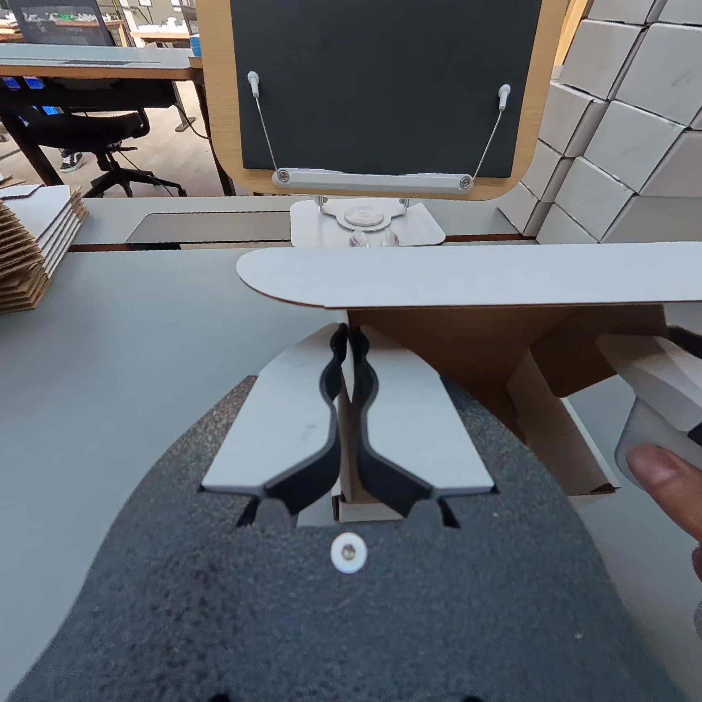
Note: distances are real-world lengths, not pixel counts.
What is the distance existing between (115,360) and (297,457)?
0.955ft

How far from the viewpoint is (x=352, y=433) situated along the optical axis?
0.219m

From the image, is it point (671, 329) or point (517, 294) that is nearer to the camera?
point (517, 294)

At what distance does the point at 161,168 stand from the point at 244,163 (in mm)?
3054

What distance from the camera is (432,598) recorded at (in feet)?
0.144

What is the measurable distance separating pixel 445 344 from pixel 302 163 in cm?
25.3

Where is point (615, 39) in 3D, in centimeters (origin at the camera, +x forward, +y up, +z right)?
(30.1, 31.8, 27.0)

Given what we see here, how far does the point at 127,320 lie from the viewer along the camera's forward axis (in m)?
0.309

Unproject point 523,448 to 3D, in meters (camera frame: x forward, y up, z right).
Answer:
(0.071, -0.024, 0.041)

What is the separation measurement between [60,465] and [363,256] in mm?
262

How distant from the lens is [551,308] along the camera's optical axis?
0.167m

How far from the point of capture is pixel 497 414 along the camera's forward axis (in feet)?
0.784

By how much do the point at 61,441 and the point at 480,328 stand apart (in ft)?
1.018

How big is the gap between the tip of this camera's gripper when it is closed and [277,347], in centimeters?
16.3

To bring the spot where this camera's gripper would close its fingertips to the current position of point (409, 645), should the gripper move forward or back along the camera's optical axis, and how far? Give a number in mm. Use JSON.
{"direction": "back", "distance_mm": 103}

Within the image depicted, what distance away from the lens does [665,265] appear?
10.1cm

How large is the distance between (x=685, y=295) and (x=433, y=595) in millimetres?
112

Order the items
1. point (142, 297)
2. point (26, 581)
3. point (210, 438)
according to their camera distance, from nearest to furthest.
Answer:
point (210, 438)
point (26, 581)
point (142, 297)

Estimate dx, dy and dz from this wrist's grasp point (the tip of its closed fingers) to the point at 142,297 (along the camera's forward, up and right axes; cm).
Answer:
(19.1, 5.0, -23.6)

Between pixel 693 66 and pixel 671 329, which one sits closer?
pixel 671 329

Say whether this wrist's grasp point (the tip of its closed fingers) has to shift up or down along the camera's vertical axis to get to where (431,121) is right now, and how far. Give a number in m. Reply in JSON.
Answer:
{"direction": "up", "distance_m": 0.223}

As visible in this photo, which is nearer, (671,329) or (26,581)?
(671,329)

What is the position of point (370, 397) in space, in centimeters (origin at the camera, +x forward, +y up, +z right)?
(9.5, -1.5, 0.6)

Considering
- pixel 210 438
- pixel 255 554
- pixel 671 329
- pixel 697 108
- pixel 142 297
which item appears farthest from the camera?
pixel 142 297

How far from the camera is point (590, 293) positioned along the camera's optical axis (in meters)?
0.089

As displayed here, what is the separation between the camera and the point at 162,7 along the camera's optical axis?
434.2 centimetres

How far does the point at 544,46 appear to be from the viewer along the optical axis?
284mm
